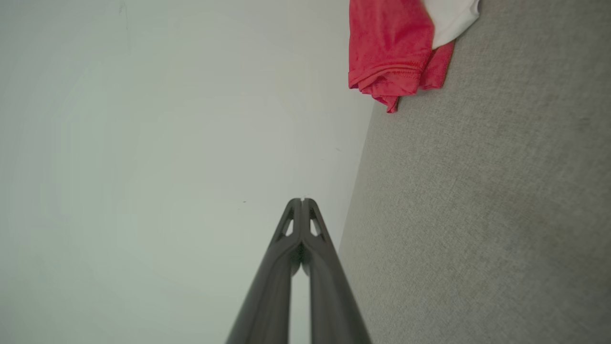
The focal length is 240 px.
Between the surface at 486,103 and the surface at 423,59, the more distant from the lens is the surface at 423,59.
The surface at 416,69 appears at a camera distance of 17.8 centimeters.
Judging by eye, the surface at 495,79 is 14.0 centimeters from the camera.
The range from the camera to the surface at 65,45 is 40.3 centimeters.
